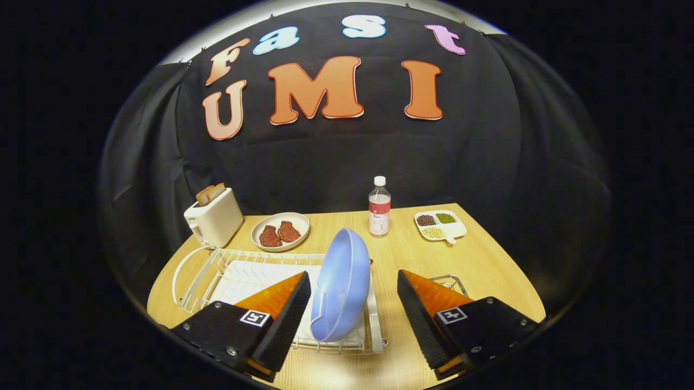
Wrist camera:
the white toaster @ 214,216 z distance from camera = 16.2 in
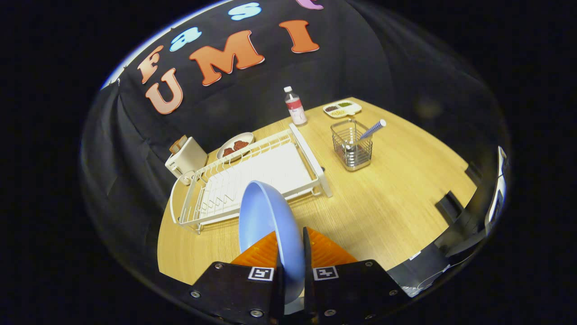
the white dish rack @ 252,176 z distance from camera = 16.7 in
